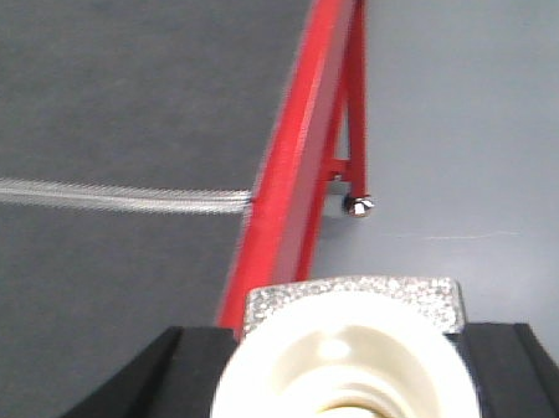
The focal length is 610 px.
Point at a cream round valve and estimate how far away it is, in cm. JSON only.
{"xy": [328, 396], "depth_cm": 10.5}
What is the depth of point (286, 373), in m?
0.102
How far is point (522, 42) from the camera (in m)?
2.067
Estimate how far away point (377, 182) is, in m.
1.727
